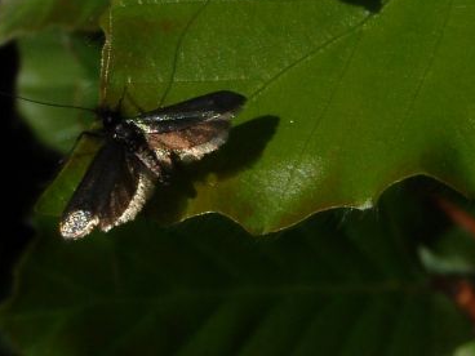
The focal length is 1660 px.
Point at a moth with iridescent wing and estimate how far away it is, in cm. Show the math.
Position in the image: (143, 158)
Edge pixels: (61, 222), (232, 92)
Size in the image = sqrt((232 - 61)^2 + (222 - 92)^2) = 215 px
Physical size: about 1.0 cm
Depth = focal length * physical size / size in the image = 1660 * 1.0 / 215 = 7.7 cm
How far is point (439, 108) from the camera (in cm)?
7.9
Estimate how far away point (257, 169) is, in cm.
7.8
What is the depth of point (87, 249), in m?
0.102
